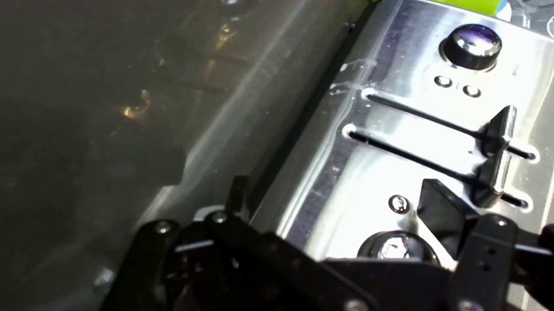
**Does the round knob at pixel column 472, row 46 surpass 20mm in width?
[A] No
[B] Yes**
[B]

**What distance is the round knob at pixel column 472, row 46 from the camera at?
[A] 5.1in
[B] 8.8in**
[B]

